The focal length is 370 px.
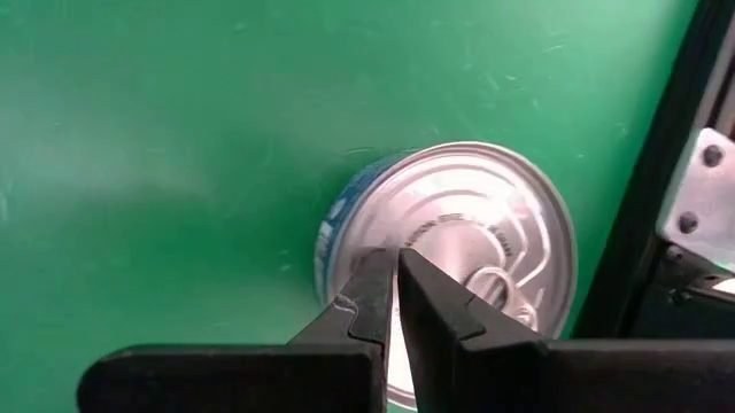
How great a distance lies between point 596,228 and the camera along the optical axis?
168 millimetres

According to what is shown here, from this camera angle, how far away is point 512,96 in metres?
0.152

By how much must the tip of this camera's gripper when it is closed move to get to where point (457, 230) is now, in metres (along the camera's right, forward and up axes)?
(0.017, 0.005, 0.010)

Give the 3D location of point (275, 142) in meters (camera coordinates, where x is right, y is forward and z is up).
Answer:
(-0.031, 0.129, 0.021)

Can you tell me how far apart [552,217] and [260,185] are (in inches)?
3.91

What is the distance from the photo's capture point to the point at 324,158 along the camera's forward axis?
134mm

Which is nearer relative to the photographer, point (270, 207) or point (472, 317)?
point (472, 317)

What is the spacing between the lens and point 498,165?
0.118 meters

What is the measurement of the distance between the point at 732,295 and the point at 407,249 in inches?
4.69

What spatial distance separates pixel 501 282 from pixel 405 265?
1.60 inches

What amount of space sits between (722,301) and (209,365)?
0.167 m

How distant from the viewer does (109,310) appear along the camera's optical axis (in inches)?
4.74

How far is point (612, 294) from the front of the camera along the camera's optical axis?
0.163 meters

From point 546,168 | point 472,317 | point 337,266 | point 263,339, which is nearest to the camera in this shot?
point 472,317

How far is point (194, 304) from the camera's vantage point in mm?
127

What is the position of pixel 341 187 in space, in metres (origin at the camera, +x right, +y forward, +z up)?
(-0.009, 0.137, 0.006)

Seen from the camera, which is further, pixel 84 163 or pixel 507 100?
pixel 507 100

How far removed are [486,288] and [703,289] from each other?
8.9 cm

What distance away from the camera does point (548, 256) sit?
0.123 m

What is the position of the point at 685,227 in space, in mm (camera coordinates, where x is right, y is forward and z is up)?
(134, 155, -10)

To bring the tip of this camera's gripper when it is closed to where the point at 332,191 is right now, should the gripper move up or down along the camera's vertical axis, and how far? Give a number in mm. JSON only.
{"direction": "up", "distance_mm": 23}

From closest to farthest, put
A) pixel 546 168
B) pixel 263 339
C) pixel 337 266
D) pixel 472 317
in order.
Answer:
pixel 472 317
pixel 337 266
pixel 263 339
pixel 546 168

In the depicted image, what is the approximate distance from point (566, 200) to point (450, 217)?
78 millimetres

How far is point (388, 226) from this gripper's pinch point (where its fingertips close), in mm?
12

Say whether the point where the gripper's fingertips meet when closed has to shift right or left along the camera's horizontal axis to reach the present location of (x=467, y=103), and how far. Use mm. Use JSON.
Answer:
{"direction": "right", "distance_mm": 30}

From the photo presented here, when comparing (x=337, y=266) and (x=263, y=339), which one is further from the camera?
(x=263, y=339)

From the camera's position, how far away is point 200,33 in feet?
0.395
